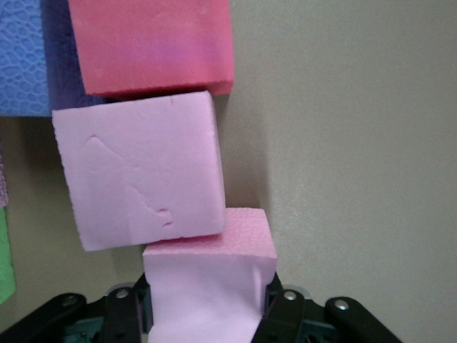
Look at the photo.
> Rejecting the object shown lower in the frame, which of the pink block seen at (141, 158) or the pink foam cube seen at (208, 281) would be chosen?
the pink block
> Which side edge of the image is the pink block seen at (141, 158) close to, left or right?
left
